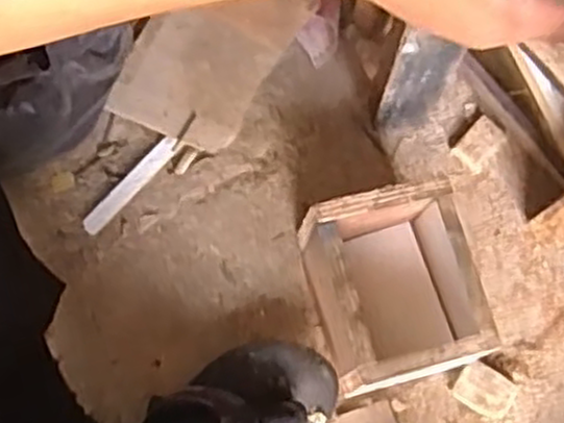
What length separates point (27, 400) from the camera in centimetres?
60.7

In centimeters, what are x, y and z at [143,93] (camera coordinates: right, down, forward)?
(-14.0, -11.9, 80.5)

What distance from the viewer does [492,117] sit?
838mm

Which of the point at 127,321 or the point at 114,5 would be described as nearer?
the point at 114,5

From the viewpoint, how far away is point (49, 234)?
2.566ft

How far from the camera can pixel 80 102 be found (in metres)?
0.717

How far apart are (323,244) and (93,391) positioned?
0.836ft

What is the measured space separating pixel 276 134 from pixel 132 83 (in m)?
0.155

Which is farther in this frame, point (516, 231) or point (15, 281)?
point (516, 231)

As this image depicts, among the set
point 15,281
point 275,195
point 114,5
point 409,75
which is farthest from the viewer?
point 275,195

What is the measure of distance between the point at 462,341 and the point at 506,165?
23.8 cm

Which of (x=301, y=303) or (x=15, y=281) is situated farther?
(x=301, y=303)

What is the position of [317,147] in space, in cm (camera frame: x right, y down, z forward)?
(3.7, -6.6, 82.9)

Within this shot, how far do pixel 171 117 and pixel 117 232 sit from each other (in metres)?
0.128

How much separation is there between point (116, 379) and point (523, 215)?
43.6cm

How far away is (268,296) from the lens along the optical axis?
30.42 inches

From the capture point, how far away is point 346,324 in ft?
2.177

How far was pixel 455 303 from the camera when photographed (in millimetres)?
689

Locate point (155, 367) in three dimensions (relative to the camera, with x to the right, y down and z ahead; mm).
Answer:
(-116, 144, 735)

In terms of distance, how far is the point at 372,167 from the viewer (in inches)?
32.65

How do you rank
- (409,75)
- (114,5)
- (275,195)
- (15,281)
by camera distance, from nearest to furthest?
(114,5)
(15,281)
(409,75)
(275,195)

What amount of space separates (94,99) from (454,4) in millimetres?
486

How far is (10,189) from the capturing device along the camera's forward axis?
0.784 metres
